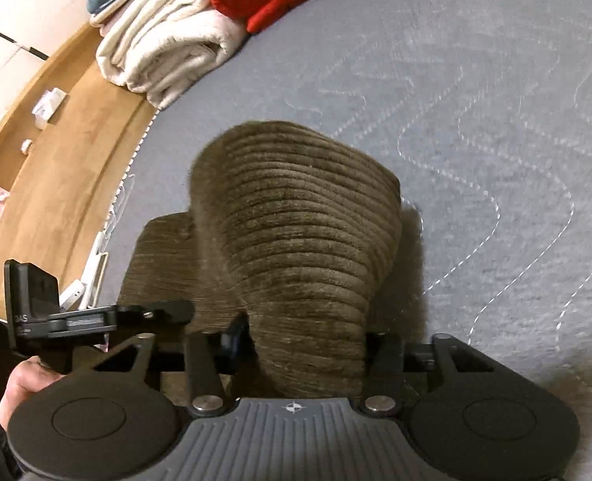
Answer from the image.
- Where along the depth axis is the surface at x=370, y=73, counting from the camera, in cm? Just the number.
= 34.4
- Where along the depth axis is the surface at x=316, y=311, counting from the camera, in cm? Just the number.
= 10.0
- Where along the depth axis is the surface at x=153, y=140, counting from the camera, in cm? Just the number.
= 95.1
- Where along the depth axis is the surface at x=379, y=355, counting from the camera, in cm? Just the number.
= 8.0
- Where along the depth axis is the surface at x=438, y=455, counting from the camera, in cm? Just the number.
= 3.8
- Where along the depth axis is the surface at x=387, y=387, counting from the camera, in cm? Just the number.
= 6.2
